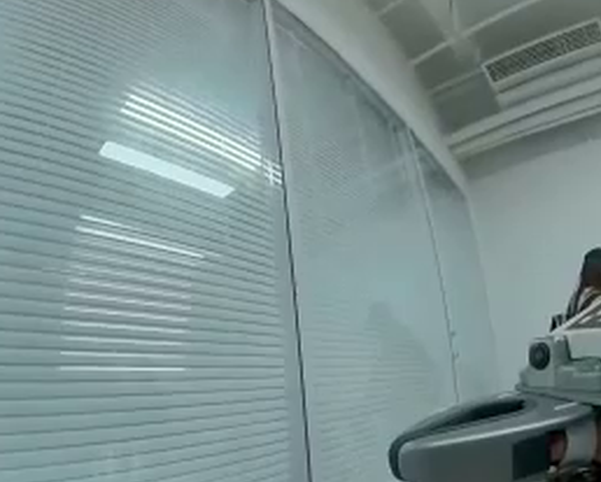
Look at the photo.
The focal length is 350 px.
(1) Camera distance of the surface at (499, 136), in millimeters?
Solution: 2406 mm
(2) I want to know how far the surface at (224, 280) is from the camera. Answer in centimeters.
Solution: 65.0 cm
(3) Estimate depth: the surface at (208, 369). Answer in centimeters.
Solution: 55.0 cm
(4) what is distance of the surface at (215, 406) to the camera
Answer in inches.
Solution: 20.8 in
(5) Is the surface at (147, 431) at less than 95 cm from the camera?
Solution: yep
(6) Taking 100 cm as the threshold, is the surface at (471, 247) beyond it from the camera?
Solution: yep
